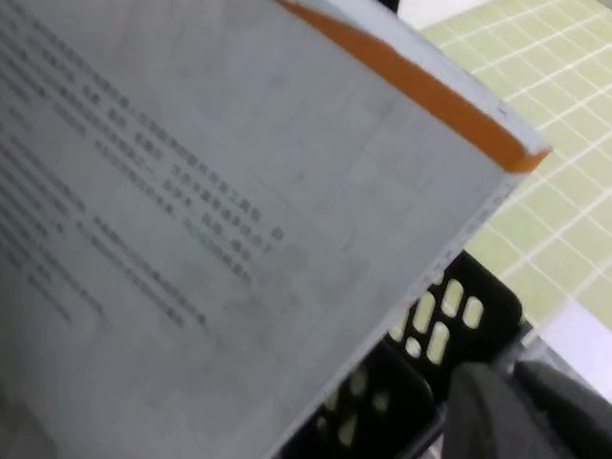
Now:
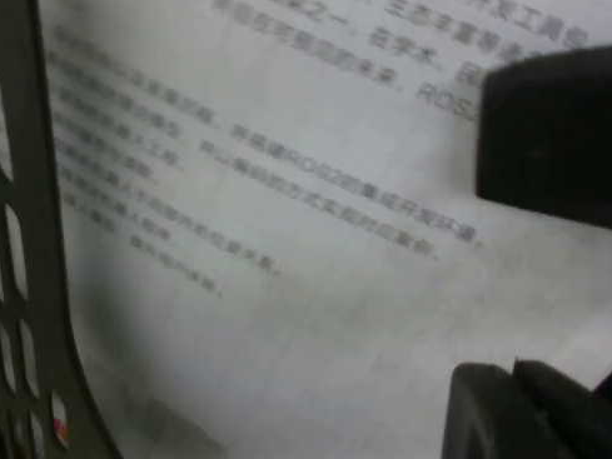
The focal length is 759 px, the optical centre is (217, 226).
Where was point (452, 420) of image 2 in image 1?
on the gripper
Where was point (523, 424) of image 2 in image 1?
on the gripper
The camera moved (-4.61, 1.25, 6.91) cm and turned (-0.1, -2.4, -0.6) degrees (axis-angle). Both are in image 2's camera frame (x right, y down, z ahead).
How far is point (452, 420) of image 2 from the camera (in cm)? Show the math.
In image 1: it moves with the camera, so can't triangulate
Estimated depth ≈ 11.5 cm
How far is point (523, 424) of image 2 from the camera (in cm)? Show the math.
In image 1: it moves with the camera, so can't triangulate
Estimated depth ≈ 9.3 cm
